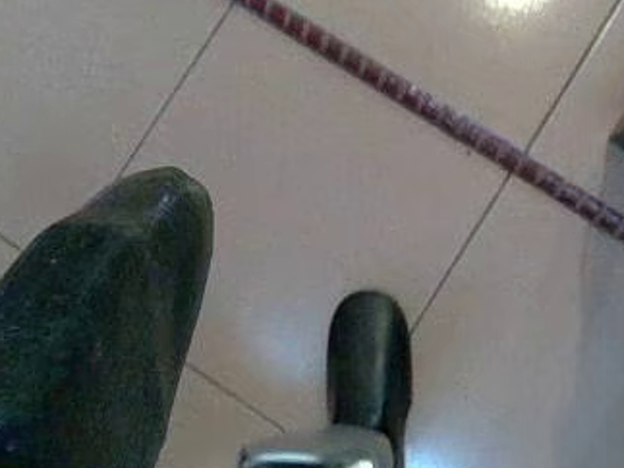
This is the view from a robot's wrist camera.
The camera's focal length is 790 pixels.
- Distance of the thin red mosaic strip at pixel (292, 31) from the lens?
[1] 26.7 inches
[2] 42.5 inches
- 1
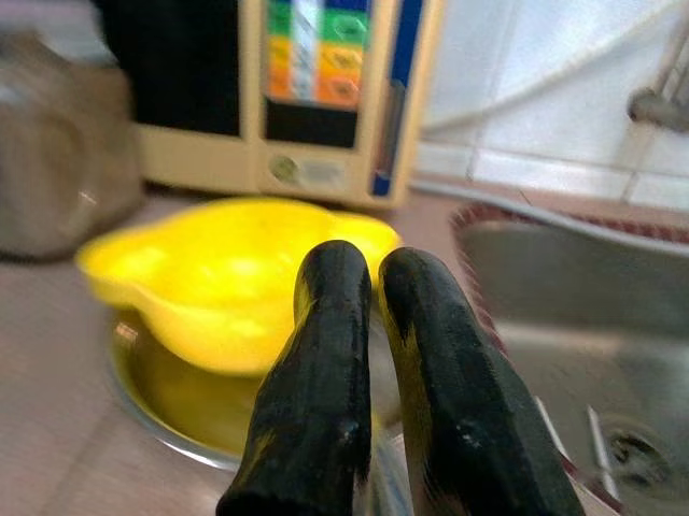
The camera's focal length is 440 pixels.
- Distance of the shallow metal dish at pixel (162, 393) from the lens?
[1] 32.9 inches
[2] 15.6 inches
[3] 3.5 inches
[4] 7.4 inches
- 4
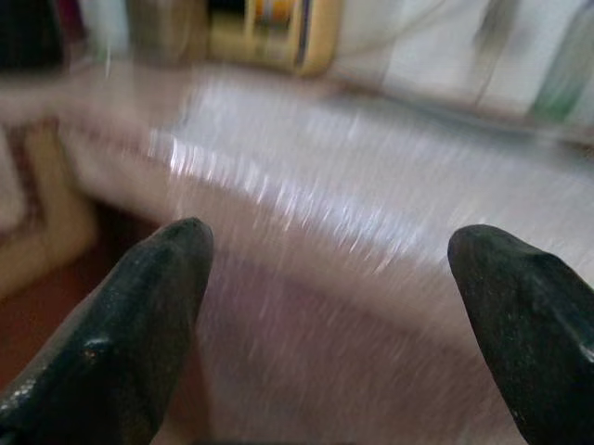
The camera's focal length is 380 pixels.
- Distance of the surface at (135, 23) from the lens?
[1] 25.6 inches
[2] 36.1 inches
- 1
